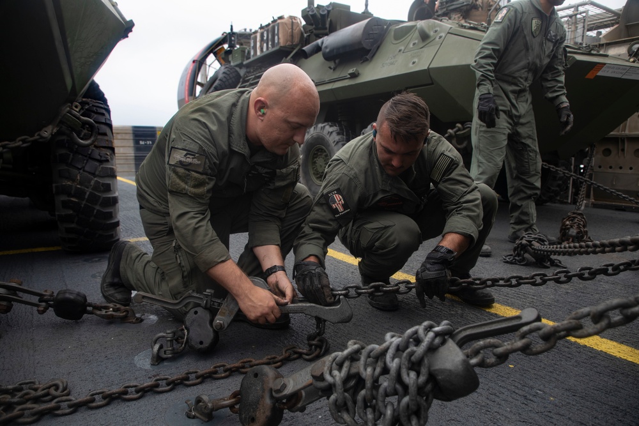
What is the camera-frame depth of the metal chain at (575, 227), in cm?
369.5
